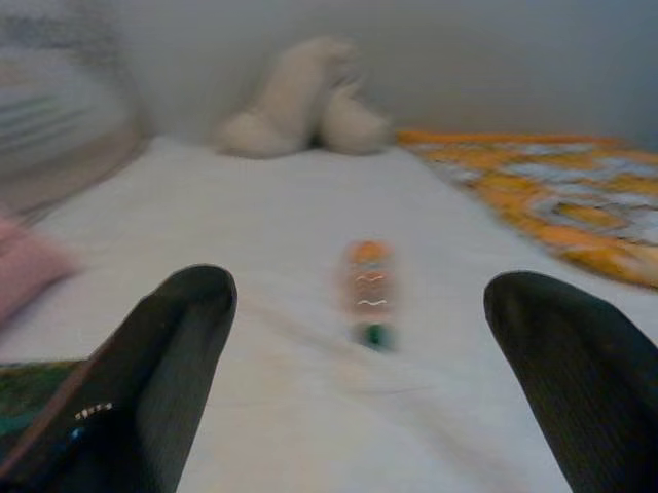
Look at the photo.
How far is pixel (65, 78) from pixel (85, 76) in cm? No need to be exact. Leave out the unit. 8
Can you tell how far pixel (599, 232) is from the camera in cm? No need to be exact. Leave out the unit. 69
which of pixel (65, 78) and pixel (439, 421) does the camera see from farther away pixel (65, 78)
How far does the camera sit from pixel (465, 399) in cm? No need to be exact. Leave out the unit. 37
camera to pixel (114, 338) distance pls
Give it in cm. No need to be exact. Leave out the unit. 7
